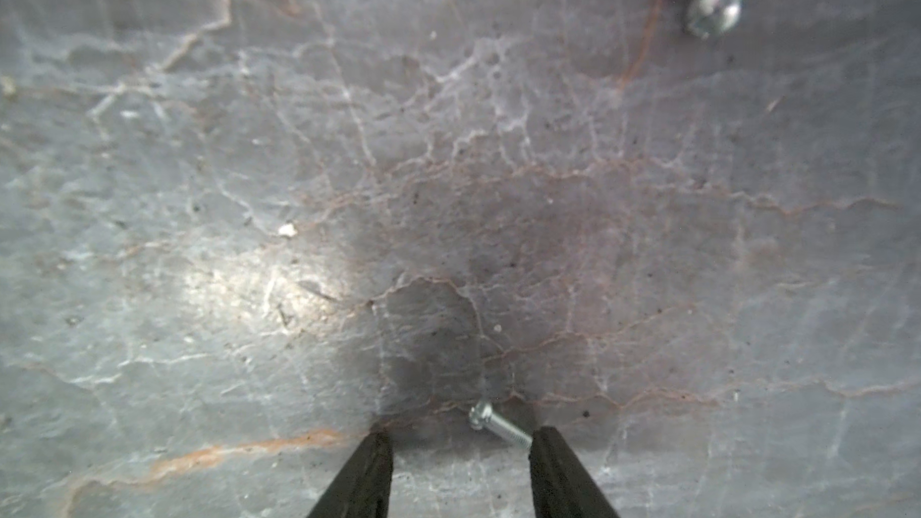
Q1. How much lateral travel brings the tool tip in line with the stubby screw at column 483, row 417?
A1. right 0.6 cm

Q2. How far ahead of the fingertips is the stubby screw at column 483, row 417, measured along the gripper's pointing direction?
A2. about 0.5 cm

Q3. Find how much the stubby screw at column 483, row 417 is above or below the end effector axis, per the wrist camera.
A3. up 1.0 cm

